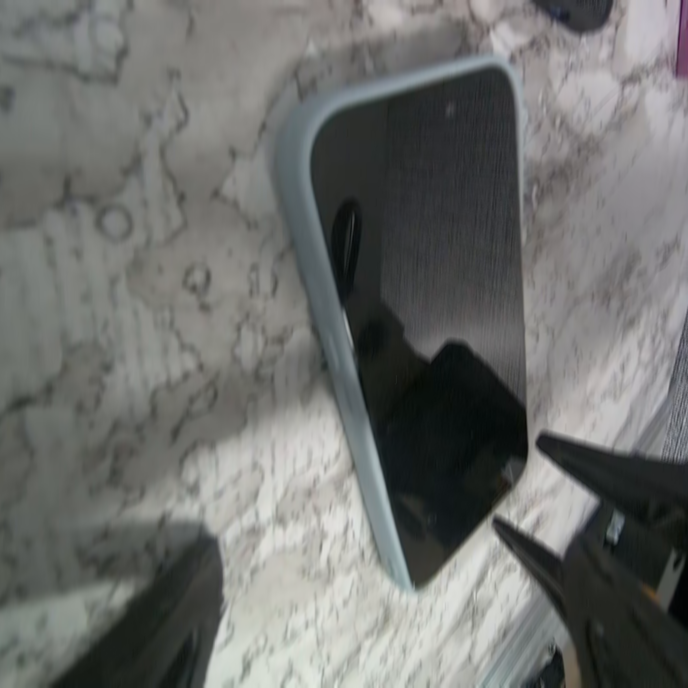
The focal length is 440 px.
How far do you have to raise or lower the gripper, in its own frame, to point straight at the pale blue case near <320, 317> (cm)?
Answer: 4.1 up
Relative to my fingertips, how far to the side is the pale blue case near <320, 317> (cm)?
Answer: 1.4 to the left
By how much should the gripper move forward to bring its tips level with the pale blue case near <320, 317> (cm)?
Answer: 2.9
